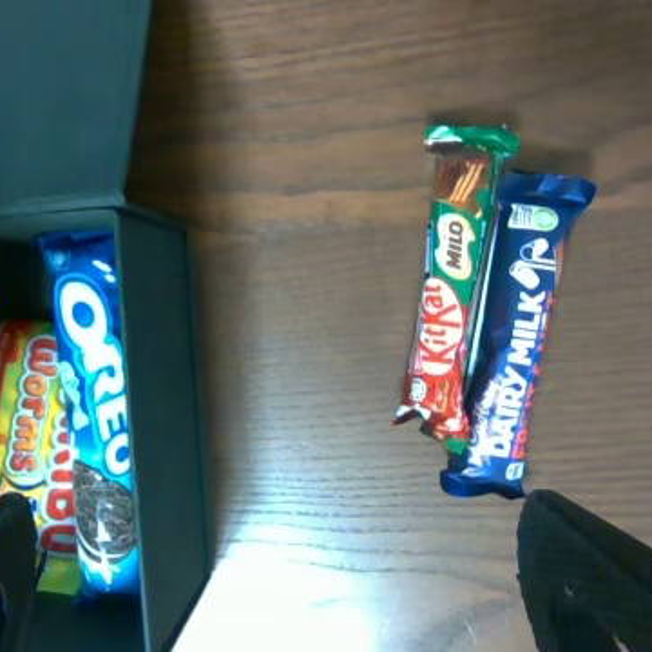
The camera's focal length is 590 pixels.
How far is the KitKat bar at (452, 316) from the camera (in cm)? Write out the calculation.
Real span ≈ 13.5 cm
Edge pixels: (439, 436), (473, 127)
Span in the image = √((473 - 439)² + (436 - 127)²) = 311 px
Distance = focal length · real span / span in the image = 590 · 13.5 / 311 = 25.6 cm
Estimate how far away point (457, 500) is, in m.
0.280
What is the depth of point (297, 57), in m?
0.280
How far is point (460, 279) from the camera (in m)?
0.247
